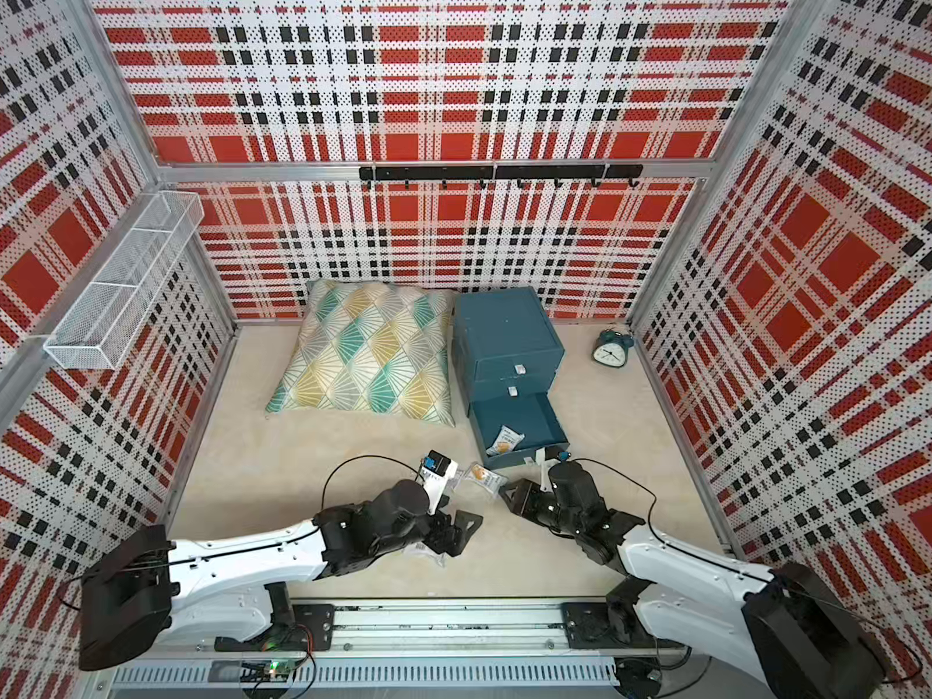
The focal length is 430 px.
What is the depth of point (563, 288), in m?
1.22
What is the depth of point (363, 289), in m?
1.08
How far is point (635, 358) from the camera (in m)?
1.15
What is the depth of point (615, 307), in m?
1.25
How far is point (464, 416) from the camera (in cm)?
102.6
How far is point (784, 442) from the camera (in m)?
0.78
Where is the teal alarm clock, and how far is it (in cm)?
(611, 348), 109.8 cm
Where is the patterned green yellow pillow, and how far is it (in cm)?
(366, 348), 96.2 cm
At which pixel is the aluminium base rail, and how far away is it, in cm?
(507, 649), 73.2 cm
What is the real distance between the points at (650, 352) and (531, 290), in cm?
48.8
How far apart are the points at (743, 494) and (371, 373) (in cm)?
81.3
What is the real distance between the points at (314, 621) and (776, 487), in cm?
88.0
